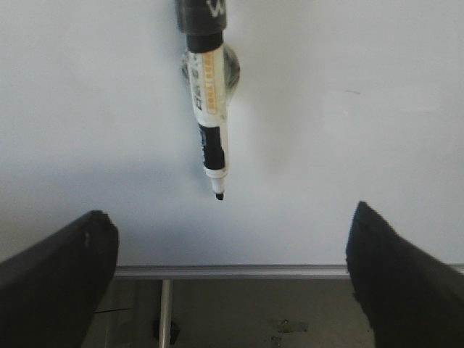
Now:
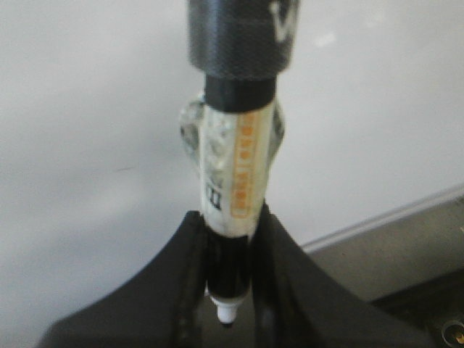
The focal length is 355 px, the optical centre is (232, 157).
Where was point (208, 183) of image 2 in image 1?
moved
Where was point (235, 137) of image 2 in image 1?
moved
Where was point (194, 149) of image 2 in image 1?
moved
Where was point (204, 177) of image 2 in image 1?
moved
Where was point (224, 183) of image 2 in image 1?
moved
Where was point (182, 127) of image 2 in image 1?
moved
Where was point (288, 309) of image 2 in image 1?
on the gripper
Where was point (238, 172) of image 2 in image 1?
moved
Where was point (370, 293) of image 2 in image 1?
out of view
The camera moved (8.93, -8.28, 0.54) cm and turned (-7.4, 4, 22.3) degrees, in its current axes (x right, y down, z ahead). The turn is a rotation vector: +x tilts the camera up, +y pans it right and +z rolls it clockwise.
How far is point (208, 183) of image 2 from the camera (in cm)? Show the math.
In image 1: it moved, so can't triangulate
Estimated depth ≈ 8.9 cm
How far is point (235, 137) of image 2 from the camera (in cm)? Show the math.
In image 1: it moved, so can't triangulate
Estimated depth ≈ 7.6 cm
